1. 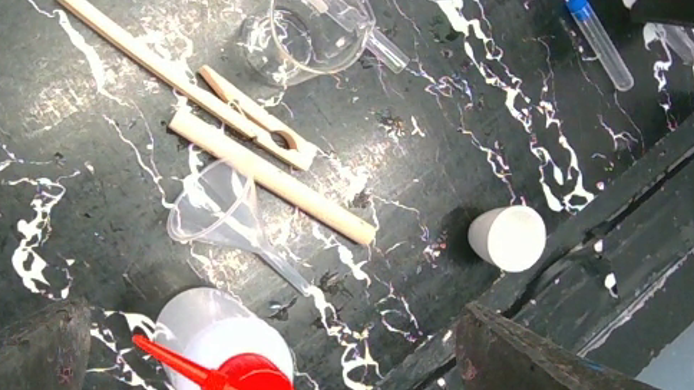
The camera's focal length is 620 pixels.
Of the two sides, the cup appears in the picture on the right.
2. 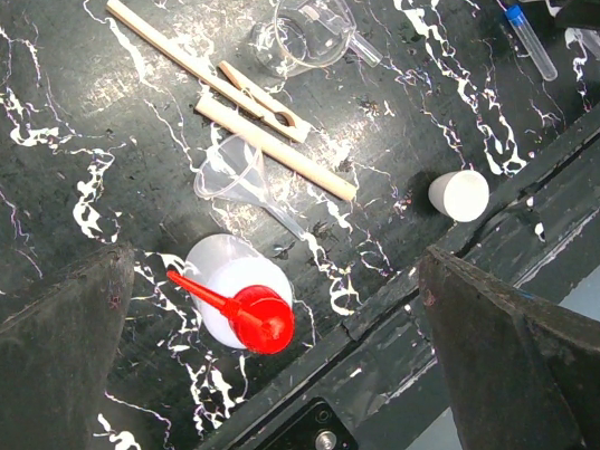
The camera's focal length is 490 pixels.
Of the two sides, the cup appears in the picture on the right.
